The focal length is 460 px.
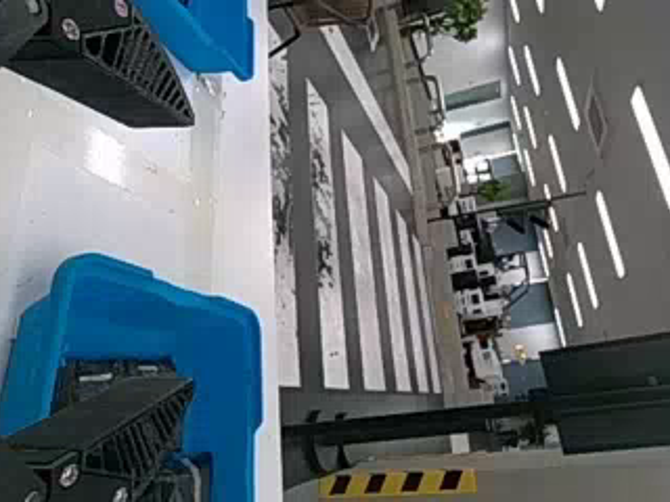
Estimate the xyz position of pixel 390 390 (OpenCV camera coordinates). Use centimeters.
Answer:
(48.7, 121.3, 394.0)

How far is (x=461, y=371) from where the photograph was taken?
698.8 cm

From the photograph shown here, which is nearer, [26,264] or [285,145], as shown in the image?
[26,264]

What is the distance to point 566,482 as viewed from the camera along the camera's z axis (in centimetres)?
194.6

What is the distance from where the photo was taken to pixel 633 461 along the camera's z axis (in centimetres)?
191.3

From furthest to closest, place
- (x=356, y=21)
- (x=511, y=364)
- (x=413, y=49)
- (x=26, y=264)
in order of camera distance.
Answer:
(x=511, y=364), (x=413, y=49), (x=356, y=21), (x=26, y=264)

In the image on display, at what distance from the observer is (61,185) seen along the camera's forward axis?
1.292ft

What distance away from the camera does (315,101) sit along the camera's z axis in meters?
3.50

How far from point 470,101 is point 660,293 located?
4.26m

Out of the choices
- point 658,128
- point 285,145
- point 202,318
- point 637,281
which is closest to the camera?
point 202,318

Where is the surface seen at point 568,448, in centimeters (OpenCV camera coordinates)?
(77.8, 66.1, 146.9)

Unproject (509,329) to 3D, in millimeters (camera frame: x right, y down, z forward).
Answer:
(3402, 1527, 8661)

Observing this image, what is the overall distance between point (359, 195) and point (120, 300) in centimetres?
387.9

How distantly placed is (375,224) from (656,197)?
283.4 centimetres

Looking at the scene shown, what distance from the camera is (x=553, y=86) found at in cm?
696.7

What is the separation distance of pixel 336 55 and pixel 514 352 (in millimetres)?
6730

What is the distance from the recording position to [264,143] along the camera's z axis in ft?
2.56

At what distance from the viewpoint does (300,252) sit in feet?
8.90

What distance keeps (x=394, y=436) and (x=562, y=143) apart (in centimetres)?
684.3

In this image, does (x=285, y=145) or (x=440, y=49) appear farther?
(x=440, y=49)

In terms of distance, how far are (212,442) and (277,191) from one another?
218.7cm

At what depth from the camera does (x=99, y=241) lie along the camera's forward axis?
421 millimetres
